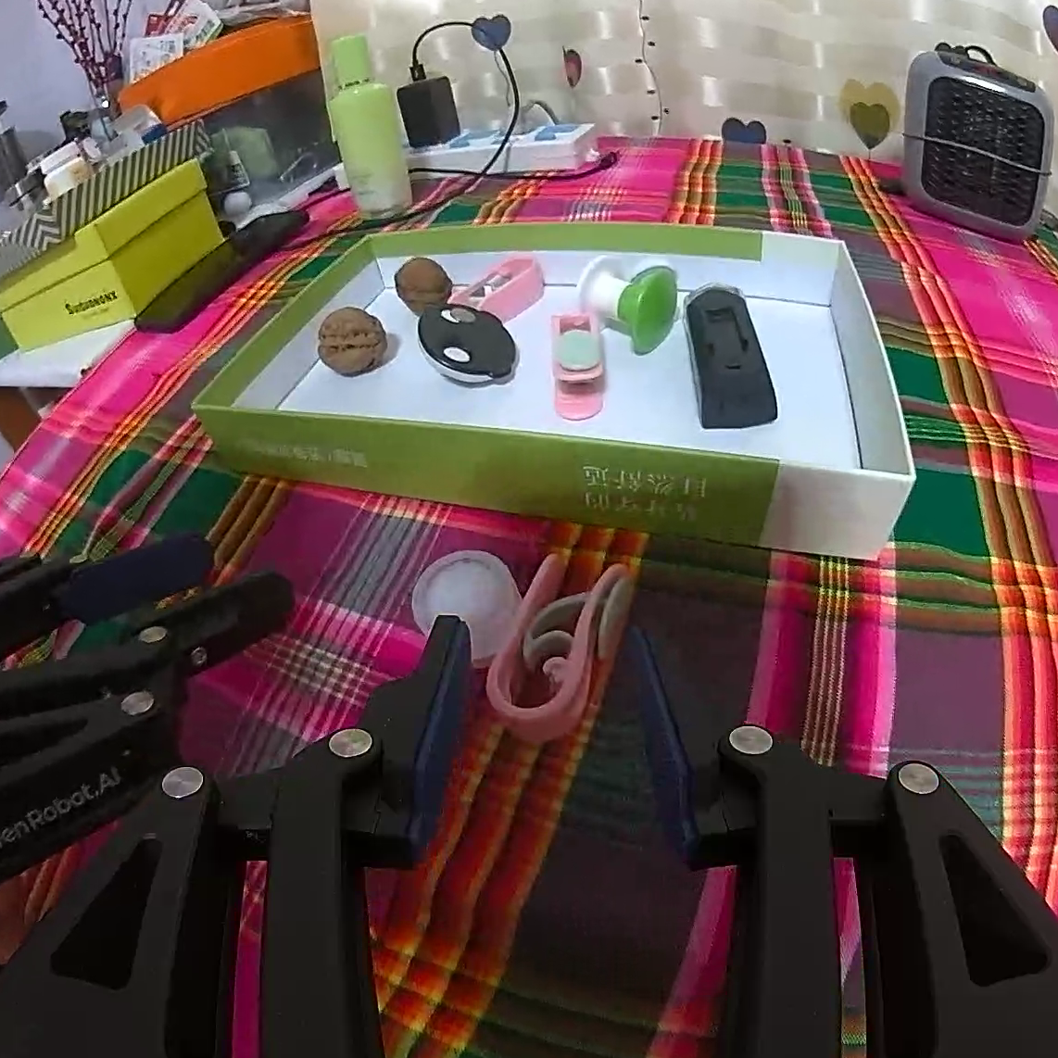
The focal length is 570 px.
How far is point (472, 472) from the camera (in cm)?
16.5
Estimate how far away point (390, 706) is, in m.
0.088
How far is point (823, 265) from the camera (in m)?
0.218
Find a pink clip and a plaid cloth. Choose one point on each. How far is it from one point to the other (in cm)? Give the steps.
Pink clip: at (539, 677), depth ≈ 13.0 cm
Plaid cloth: at (509, 945), depth ≈ 9.5 cm
Offset across the image ≈ 5.5 cm
Depth offset = 13.0 − 9.5 = 3.5 cm
Straight-line distance = √(offset across the image² + depth offset²) = √(5.5² + 3.5²) = 6.5 cm
